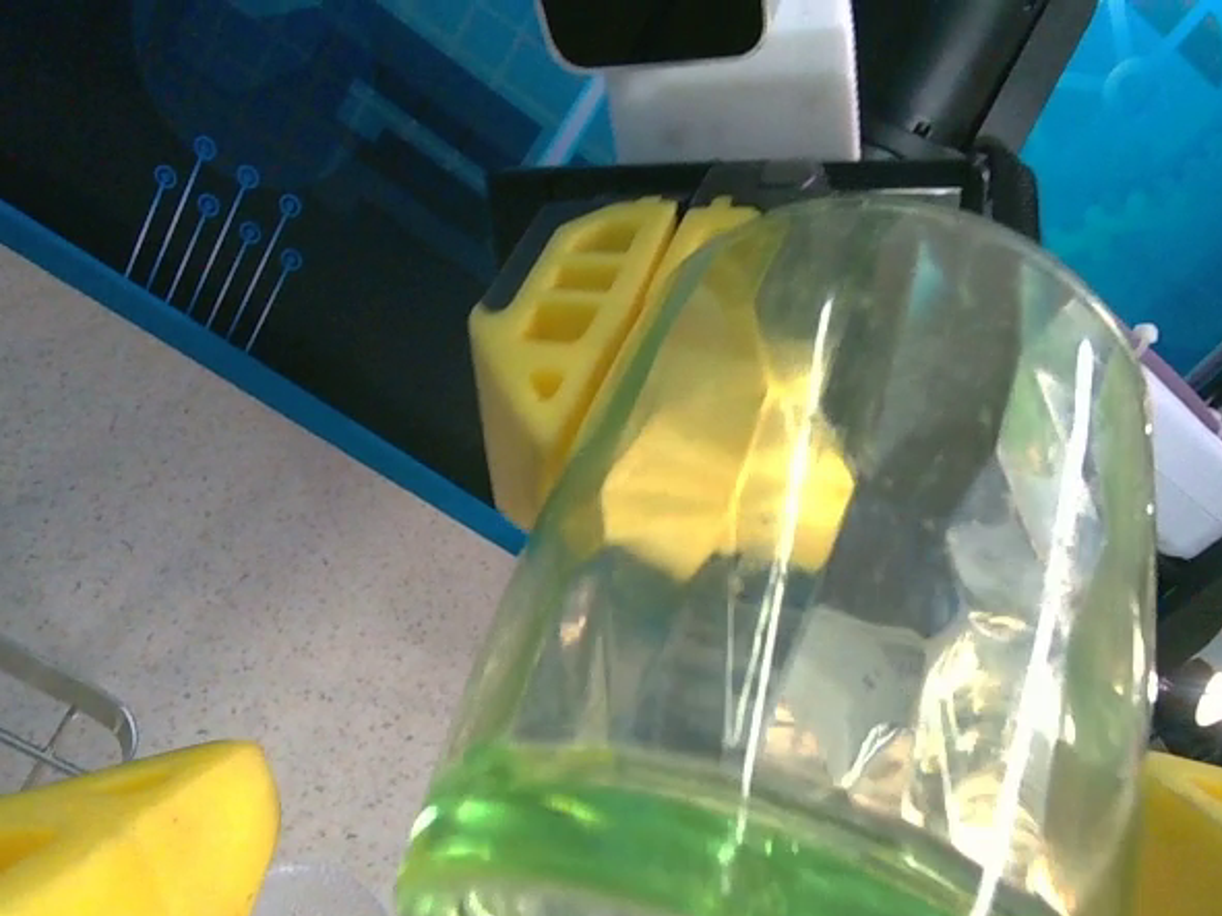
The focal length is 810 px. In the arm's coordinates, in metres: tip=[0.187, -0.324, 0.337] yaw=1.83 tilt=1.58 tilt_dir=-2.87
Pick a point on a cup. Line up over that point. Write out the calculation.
Cup: pixel (828, 621)
Spot straight below the gripper: (672, 790)
Gap right in the image ~ -0.006 m (measured parallel to the ground, though from here the point appears right of the landing spot)
Gap up in the image ~ -0.010 m (measured parallel to the ground, though from here the point appears above the landing spot)
Image right, in the arm's axes = (cos(yaw), sin(yaw)) = (cos(1.83), sin(1.83)) = (-0.256, 0.967)
Image up, in the arm's axes = (-sin(yaw), cos(yaw)) = (-0.967, -0.256)
Move = gap right * image right + gap up * image up = -0.006 * (-0.256, 0.967) + (-0.010) * (-0.967, -0.256) = (0.011, -0.003) m
Target = tip + move = (0.187, -0.324) + (0.011, -0.003) = (0.198, -0.327) m
Distance to move = sqrt(0.011**2 + (-0.003)**2) = 0.011 m
Already lined up (within 0.02 m)? 0.011 < 0.02, so yes
